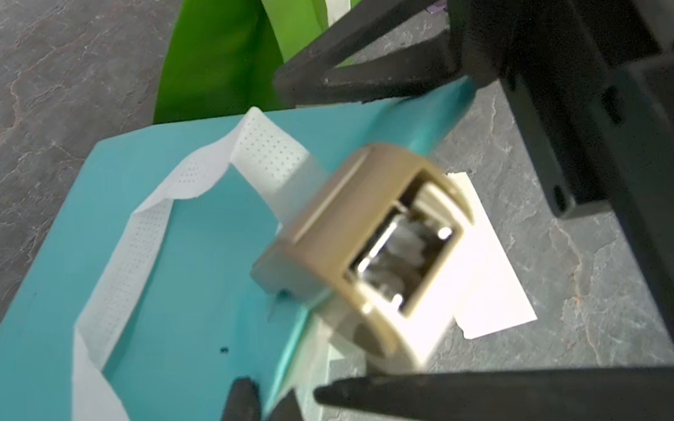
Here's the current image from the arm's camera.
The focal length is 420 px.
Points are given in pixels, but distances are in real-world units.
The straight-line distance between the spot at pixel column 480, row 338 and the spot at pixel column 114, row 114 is 0.37 meters.
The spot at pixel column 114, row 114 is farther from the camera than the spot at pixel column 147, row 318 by 0.22 meters.
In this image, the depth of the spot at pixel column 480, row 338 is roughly 0.39 meters.
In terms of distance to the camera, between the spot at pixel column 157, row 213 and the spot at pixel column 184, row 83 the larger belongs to the spot at pixel column 184, row 83.
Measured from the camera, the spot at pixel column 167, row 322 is 0.14 meters away.
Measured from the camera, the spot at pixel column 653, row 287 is 0.10 meters away.
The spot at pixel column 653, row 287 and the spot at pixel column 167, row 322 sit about 0.12 meters from each other.
